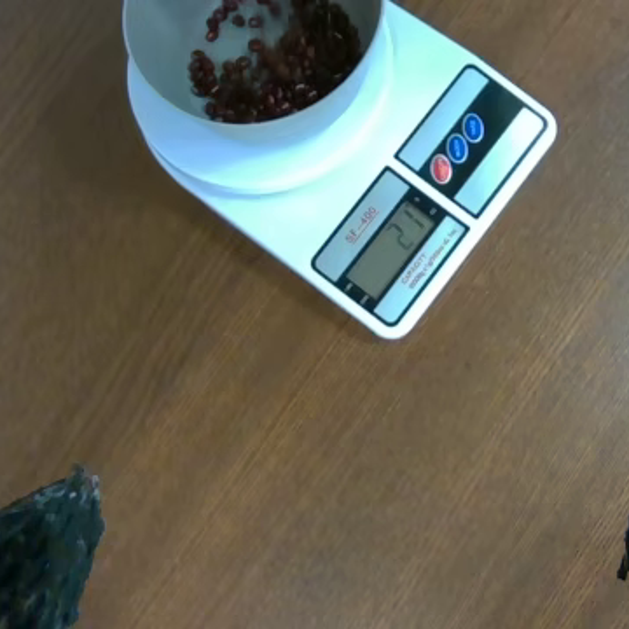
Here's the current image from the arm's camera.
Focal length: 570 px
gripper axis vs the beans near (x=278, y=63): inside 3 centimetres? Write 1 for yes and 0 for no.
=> 0
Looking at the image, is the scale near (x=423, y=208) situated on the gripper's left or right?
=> right
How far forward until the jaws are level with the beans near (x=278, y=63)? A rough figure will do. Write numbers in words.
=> twenty-four centimetres
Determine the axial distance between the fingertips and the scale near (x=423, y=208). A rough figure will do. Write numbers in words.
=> twenty-three centimetres
